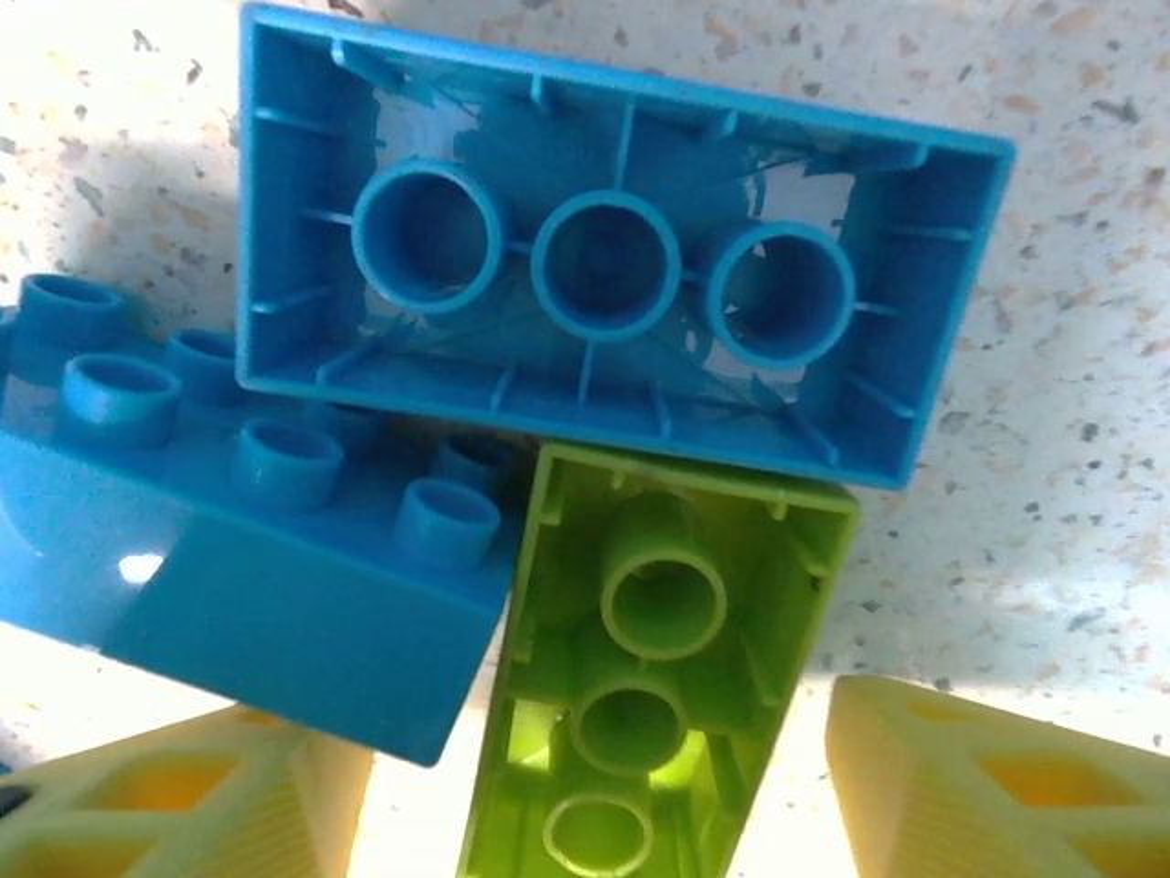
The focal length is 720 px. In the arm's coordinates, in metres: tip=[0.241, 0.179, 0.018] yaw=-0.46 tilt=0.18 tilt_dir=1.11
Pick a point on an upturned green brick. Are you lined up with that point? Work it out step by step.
Upturned green brick: pixel (640, 675)
Spot straight below the gripper: (598, 712)
Offset right in the image: about 0.005 m
Offset up in the image: about 0.013 m
Image right, in the arm's axes = (cos(yaw), sin(yaw)) = (cos(-0.46), sin(-0.46)) = (0.896, -0.444)
Image up, in the arm's axes = (-sin(yaw), cos(yaw)) = (0.444, 0.896)
Move = offset right * image right + offset up * image up = 0.005 * (0.896, -0.444) + 0.013 * (0.444, 0.896) = (0.010, 0.009) m
Target = tip + move = (0.241, 0.179) + (0.010, 0.009) = (0.251, 0.188) m
Distance to move = sqrt(0.010^2 + 0.009^2) = 0.013 m
Lined up (within 0.02 m)? 0.013 < 0.02, so yes
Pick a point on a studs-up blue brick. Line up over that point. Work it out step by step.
Studs-up blue brick: pixel (240, 547)
Spot straight below the gripper: (598, 712)
Offset right in the image: about -0.031 m
Offset up in the image: about 0.034 m
Image right, in the arm's axes = (cos(yaw), sin(yaw)) = (cos(-0.46), sin(-0.46)) = (0.896, -0.444)
Image up, in the arm's axes = (-sin(yaw), cos(yaw)) = (0.444, 0.896)
Move = offset right * image right + offset up * image up = -0.031 * (0.896, -0.444) + 0.034 * (0.444, 0.896) = (-0.013, 0.044) m
Target = tip + move = (0.241, 0.179) + (-0.013, 0.044) = (0.228, 0.223) m
Distance to move = sqrt((-0.013)^2 + 0.044^2) = 0.046 m
Lined up before moving (within 0.02 m)? 0.046 >= 0.02, so no
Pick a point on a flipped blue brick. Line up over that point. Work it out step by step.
Flipped blue brick: pixel (622, 275)
Spot straight below the gripper: (598, 712)
Offset right in the image: about 0.003 m
Offset up in the image: about 0.055 m
Image right, in the arm's axes = (cos(yaw), sin(yaw)) = (cos(-0.46), sin(-0.46)) = (0.896, -0.444)
Image up, in the arm's axes = (-sin(yaw), cos(yaw)) = (0.444, 0.896)
Move = offset right * image right + offset up * image up = 0.003 * (0.896, -0.444) + 0.055 * (0.444, 0.896) = (0.027, 0.048) m
Target = tip + move = (0.241, 0.179) + (0.027, 0.048) = (0.268, 0.227) m
Distance to move = sqrt(0.027^2 + 0.048^2) = 0.055 m
Lined up before moving (within 0.02 m)? 0.055 >= 0.02, so no
